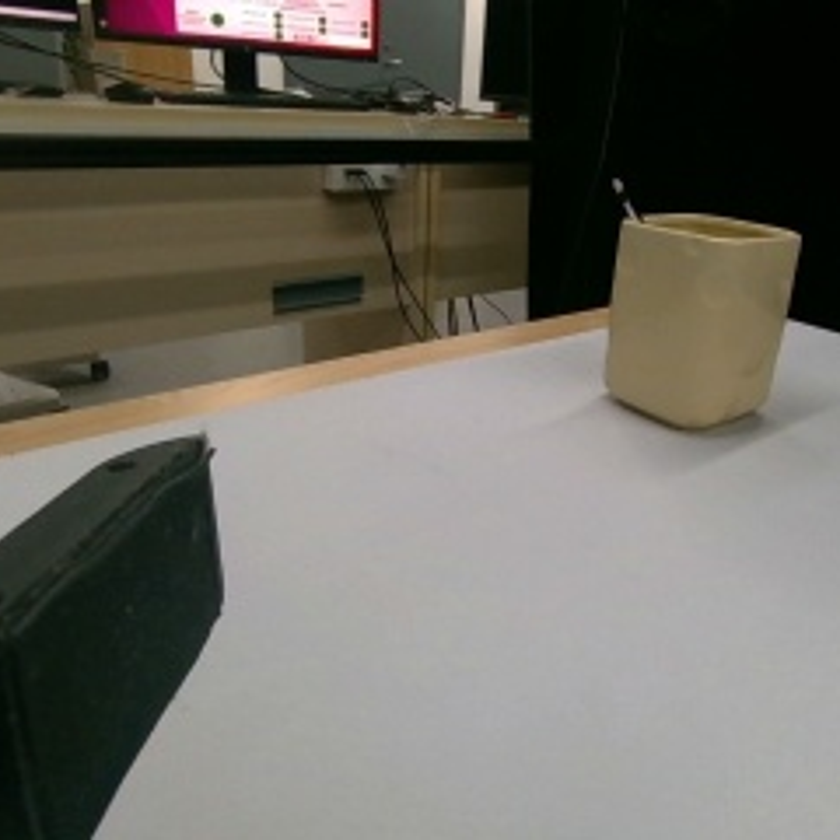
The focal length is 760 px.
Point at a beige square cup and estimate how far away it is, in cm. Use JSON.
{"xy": [705, 267], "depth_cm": 39.3}
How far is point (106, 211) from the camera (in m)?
1.287
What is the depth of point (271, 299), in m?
1.546
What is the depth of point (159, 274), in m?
1.387
